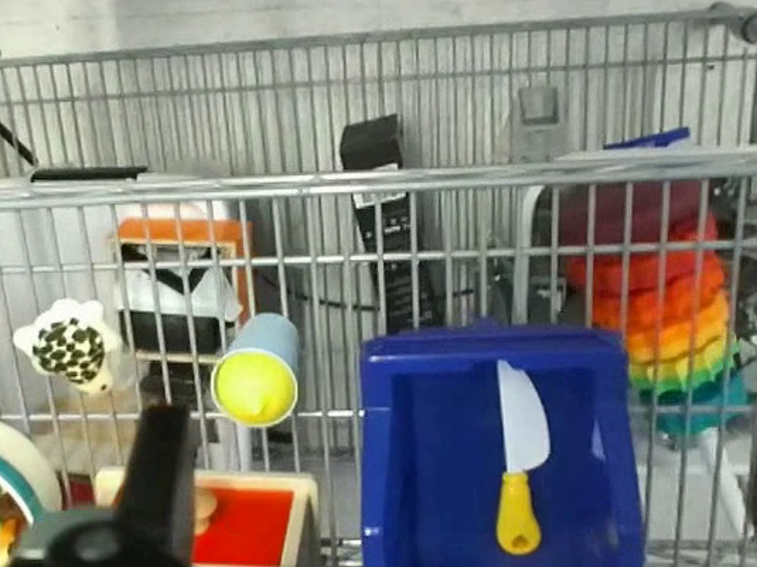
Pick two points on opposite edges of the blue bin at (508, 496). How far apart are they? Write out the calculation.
Actual size ≈ 13.9 cm
Opposite edges: (361, 505), (639, 489)
Size in pixels = √((639 − 361)² + (505 − 489)²) = 278 px
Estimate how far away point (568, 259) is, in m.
1.014
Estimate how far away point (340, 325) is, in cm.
136.1
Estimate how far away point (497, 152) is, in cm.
122.2
